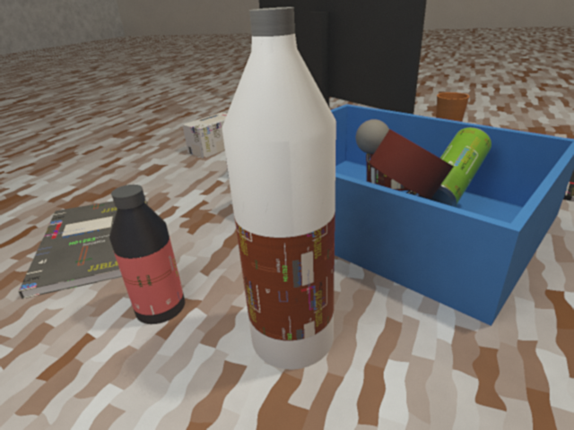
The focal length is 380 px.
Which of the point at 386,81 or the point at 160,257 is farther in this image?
the point at 386,81

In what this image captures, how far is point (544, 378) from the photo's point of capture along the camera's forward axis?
35.3 cm

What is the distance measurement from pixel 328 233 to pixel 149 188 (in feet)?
1.777

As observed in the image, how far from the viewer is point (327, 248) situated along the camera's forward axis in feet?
1.070

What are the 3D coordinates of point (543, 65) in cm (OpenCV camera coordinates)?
(109.3, -63.5, 163.0)

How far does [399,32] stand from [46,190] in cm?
77.3

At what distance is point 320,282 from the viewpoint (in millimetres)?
335

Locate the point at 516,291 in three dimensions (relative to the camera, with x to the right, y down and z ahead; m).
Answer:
(0.271, 0.091, 0.454)

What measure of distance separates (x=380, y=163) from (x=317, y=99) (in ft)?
0.711

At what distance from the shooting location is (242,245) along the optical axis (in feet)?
1.072

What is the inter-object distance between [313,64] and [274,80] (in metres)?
0.744

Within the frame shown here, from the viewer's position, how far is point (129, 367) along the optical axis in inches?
15.27

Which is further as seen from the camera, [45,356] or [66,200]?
[66,200]

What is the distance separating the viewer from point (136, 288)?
0.413 m

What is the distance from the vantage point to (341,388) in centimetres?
35.5

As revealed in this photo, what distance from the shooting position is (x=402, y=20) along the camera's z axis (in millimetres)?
733

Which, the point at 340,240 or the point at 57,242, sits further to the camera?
the point at 57,242

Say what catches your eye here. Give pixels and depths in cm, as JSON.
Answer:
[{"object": "ball", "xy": [370, 135], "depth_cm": 61.1}, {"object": "can", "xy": [465, 164], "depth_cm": 52.5}, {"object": "book", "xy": [73, 251], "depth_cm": 55.5}]
